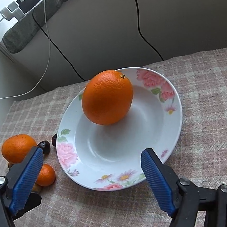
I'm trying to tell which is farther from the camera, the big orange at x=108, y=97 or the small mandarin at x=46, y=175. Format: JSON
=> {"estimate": "small mandarin"}
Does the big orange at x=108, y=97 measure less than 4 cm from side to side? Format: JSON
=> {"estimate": false}
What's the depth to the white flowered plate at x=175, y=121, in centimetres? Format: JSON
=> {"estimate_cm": 14.6}
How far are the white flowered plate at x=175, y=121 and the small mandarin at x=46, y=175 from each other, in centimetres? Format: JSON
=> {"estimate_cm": 19.1}
